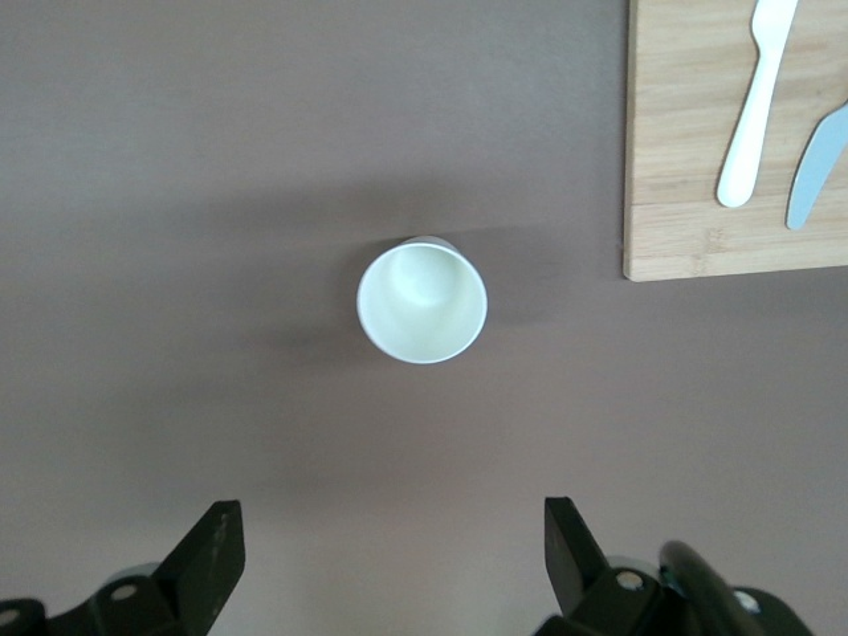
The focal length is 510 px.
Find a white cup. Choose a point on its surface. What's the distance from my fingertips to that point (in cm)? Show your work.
Where the fingertips would meet: pixel (393, 506), depth ≈ 16.4 cm
White cup: pixel (422, 304), depth ≈ 37.6 cm
Ahead = object depth - fingertip depth = 37.6 - 16.4 = 21.2 cm
Right of the fingertips ≈ 0.7 cm
Down from the fingertips ≈ -7.2 cm
Total distance = √(ahead² + right² + down²) = √(21.2² + 0.7² + (-7.2)²) = 22.4 cm
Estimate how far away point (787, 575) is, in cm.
46.5
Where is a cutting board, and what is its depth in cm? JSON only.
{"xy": [693, 49], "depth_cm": 31.8}
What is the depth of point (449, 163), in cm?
35.7
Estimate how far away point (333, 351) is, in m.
0.41
